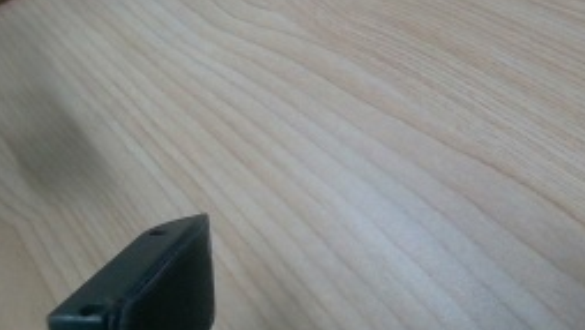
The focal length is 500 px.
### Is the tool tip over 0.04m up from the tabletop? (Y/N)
N

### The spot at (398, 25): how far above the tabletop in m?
0.00m

